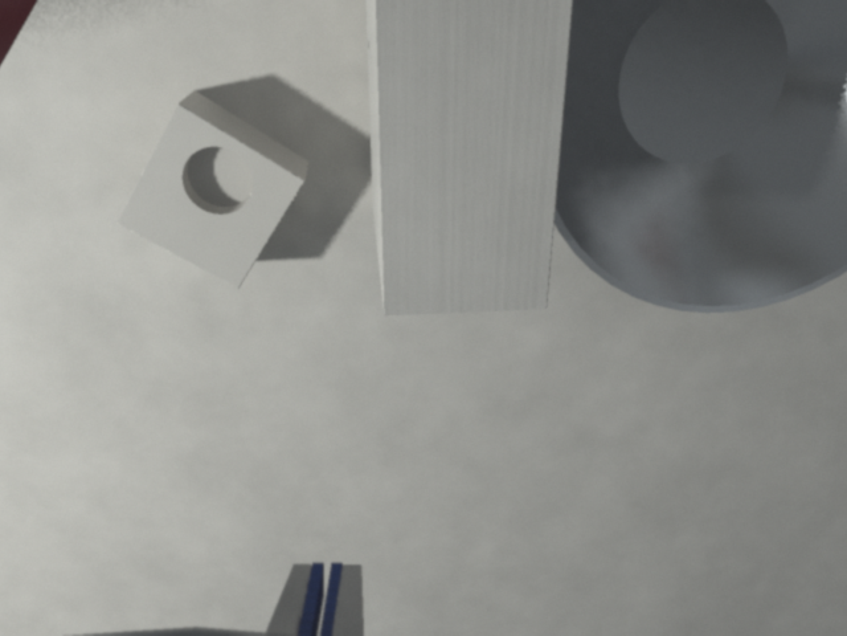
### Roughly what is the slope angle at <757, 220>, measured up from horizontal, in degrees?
45 degrees

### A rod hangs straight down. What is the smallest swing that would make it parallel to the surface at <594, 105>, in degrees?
47 degrees

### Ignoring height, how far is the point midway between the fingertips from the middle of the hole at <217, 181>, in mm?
60 millimeters

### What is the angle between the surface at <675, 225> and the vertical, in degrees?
45 degrees

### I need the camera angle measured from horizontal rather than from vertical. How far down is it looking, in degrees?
63 degrees

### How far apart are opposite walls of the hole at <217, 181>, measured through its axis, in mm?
33 millimeters

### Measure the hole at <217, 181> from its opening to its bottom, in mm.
13 millimeters

